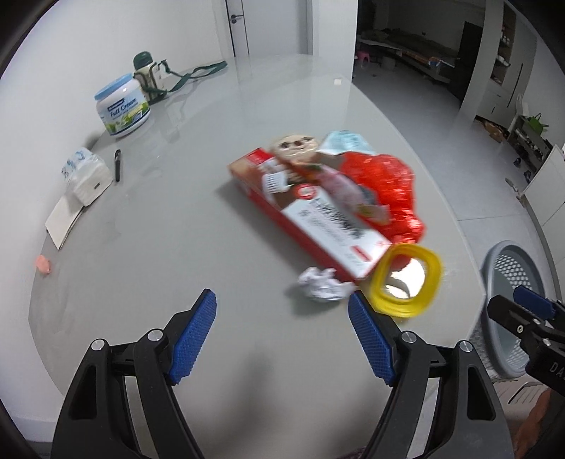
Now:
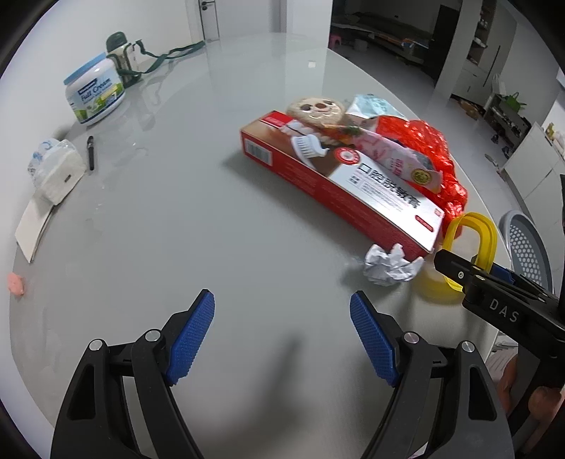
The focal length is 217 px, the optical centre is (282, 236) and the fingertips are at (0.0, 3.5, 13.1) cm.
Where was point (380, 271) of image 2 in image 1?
[309, 289]
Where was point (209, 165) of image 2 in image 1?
[205, 191]
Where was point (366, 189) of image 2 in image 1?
[312, 221]
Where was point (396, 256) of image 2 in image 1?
[326, 279]
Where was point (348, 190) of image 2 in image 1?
[296, 222]
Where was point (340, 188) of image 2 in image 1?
[290, 220]
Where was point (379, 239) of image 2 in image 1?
[321, 263]
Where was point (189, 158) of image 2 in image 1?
[193, 182]
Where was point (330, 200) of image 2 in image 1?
[287, 228]
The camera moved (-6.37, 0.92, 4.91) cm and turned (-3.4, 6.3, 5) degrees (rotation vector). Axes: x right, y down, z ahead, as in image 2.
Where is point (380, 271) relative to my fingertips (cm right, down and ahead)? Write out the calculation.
Same point in image 1: (309, 289)
Lens distortion: too large to triangulate
Estimated depth: about 14.6 cm
Right of the camera: about 7.2 cm
Down from the camera: about 2.5 cm
Offset = (right, down, depth) - fingertips = (7.2, 2.5, 14.6) - (0.0, 3.5, 13.1) = (7.2, -1.0, 1.5) cm
If I closed now, would that point be between the fingertips? no
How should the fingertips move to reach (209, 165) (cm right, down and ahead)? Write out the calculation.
Same point in image 1: (205, 191)
Lens distortion: small
Without the rotation = (205, 191) rotated by (3.4, -6.3, -5) degrees = (171, 183)
Disparity in x = 171 - 209 = -38 px
Pixels from centre = 171 - 282 = -111 px
Depth = (focal length * move right - pixels from centre * move ahead) / disparity = (217 * (-6.37) - (-111) * 4.91) / (-38) = (-1382.29 - (-545.01)) / (-38) = -837.28 / (-38) = 22.0 cm
Right of the camera: about -8.1 cm
Down from the camera: about -7.8 cm
Offset = (right, down, depth) - fingertips = (-8.1, -7.8, 22.0) - (0.0, 3.5, 13.1) = (-8.1, -11.3, 8.9) cm
If I closed now, would that point be between the fingertips? no
